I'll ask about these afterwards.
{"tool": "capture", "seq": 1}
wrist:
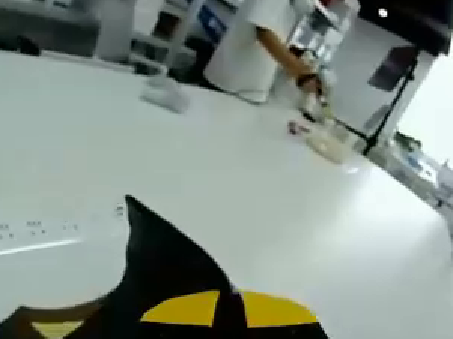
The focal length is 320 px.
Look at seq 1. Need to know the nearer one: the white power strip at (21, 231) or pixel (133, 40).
the white power strip at (21, 231)

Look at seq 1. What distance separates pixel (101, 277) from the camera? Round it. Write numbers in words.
one foot

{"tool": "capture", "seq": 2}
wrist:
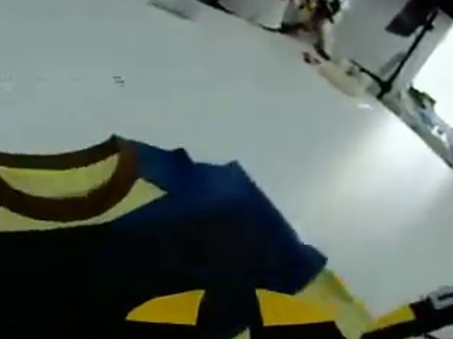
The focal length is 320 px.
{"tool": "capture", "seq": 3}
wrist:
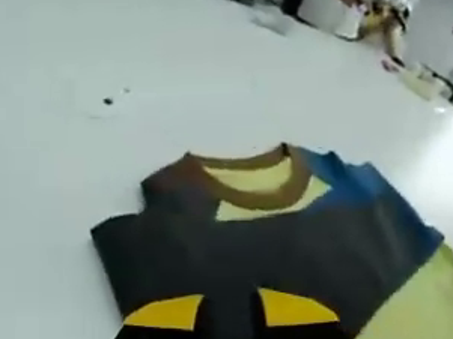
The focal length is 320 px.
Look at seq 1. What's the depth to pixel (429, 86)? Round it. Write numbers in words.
fifteen feet

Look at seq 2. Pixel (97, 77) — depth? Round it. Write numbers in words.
one foot

